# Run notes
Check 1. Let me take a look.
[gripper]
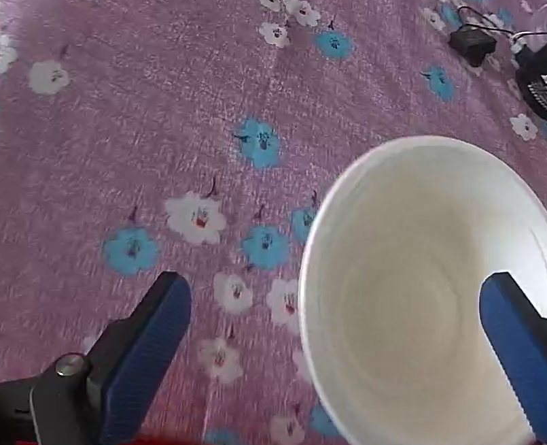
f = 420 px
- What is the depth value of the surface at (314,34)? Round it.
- 9 in
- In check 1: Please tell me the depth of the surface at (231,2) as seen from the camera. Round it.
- 9 in
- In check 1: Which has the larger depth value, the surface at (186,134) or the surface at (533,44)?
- The surface at (533,44)
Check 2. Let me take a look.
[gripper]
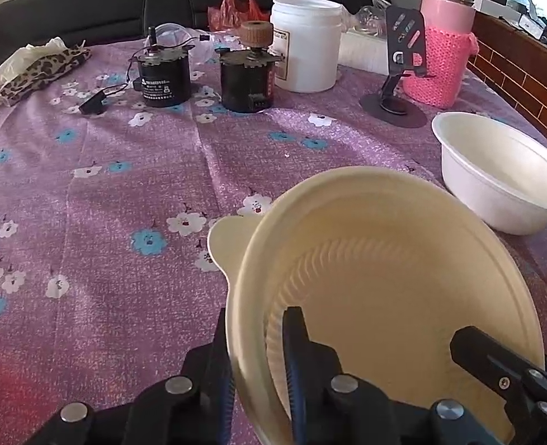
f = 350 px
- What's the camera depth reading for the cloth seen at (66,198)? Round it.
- 9 in
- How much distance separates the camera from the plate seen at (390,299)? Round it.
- 6 in
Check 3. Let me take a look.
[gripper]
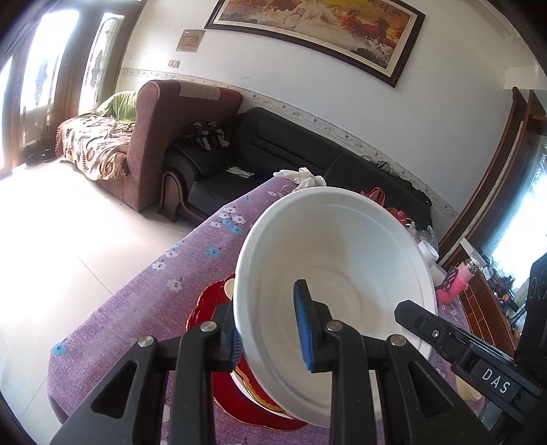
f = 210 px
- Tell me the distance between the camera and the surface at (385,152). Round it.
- 60 in
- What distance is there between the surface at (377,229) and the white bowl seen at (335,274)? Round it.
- 2 in
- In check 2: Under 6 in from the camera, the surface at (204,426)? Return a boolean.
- True
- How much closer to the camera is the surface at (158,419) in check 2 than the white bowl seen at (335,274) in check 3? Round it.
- 4 in
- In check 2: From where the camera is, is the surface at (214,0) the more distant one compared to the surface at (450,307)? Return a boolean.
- True
